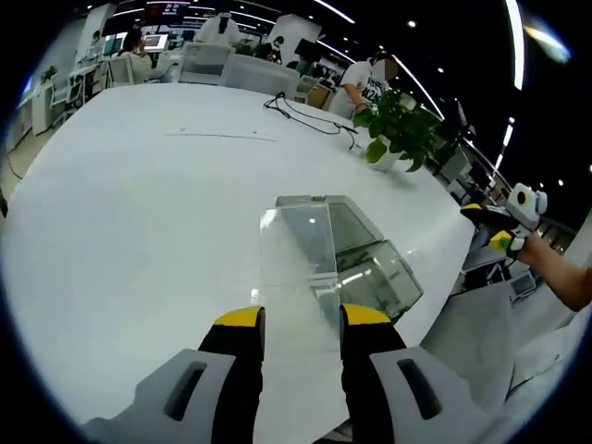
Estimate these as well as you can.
Query: Less than 200 mm between the lens and the surface at 191,132?
a) Yes
b) No
Result: b) No
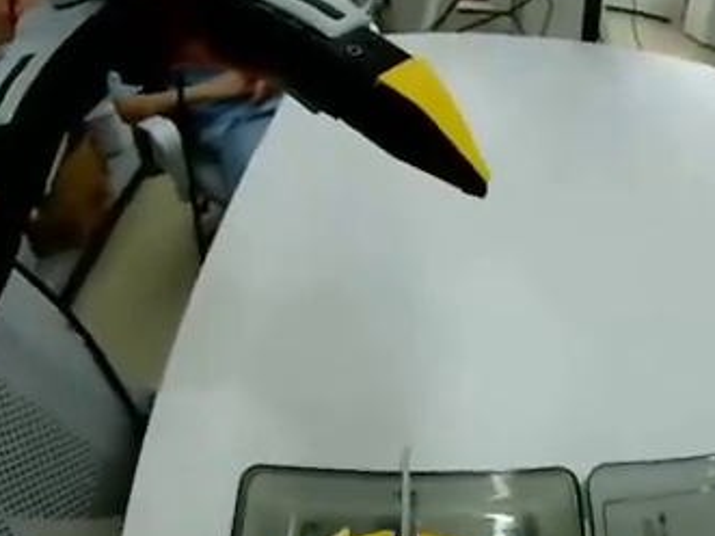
Query: Less than 300 mm between the lens and the box at 279,508?
a) No
b) Yes
Result: b) Yes
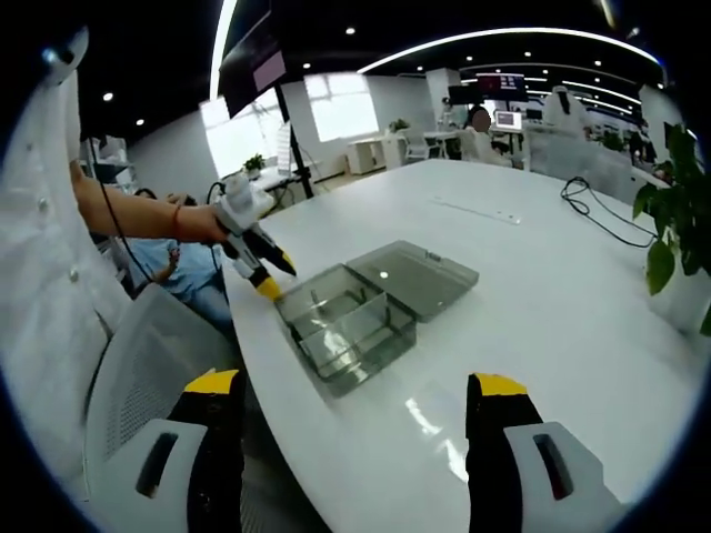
Query: Less than 400 mm between the lens and the surface at 188,300?
a) Yes
b) No
Result: b) No
